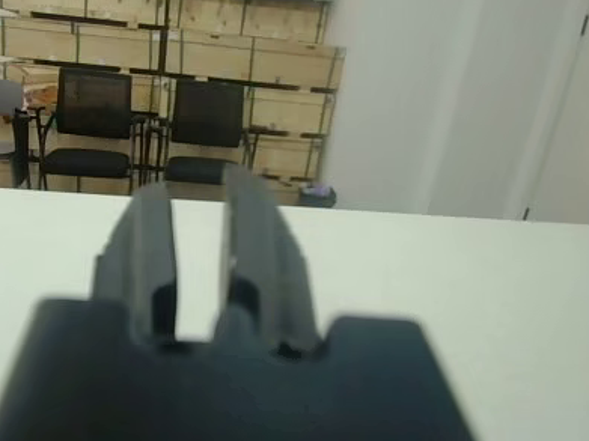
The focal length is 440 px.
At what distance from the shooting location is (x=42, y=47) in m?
2.338

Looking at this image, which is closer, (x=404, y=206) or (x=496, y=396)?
(x=496, y=396)

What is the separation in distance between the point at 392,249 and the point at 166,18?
243.1 cm

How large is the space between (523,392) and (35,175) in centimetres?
232.2

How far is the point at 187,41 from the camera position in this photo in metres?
2.552

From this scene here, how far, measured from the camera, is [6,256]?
1.269 ft

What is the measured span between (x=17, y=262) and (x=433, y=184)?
2748mm

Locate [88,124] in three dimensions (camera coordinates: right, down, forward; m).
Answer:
(-1.107, -0.529, 2.255)

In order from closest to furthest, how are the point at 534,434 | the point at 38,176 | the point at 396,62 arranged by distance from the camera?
the point at 534,434, the point at 38,176, the point at 396,62

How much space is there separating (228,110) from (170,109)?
34.3cm

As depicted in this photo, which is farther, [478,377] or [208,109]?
[208,109]

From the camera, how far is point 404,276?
0.498 m

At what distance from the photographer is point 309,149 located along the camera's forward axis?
2.917m

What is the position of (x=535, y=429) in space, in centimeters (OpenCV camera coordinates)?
(14.0, 12.4, 29.5)

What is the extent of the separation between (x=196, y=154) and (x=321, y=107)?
2.783 ft

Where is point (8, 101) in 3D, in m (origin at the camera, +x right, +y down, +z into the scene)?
(-1.352, -0.576, 1.909)

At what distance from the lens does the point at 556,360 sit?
38.0 centimetres

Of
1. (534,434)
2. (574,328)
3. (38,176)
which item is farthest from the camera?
(38,176)

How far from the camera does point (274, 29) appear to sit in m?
2.712

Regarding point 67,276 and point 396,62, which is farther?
point 396,62

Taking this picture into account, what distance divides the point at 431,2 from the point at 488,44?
14.89 inches

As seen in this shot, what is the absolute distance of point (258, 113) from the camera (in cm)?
276.1

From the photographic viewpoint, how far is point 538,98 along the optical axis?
2.688 meters
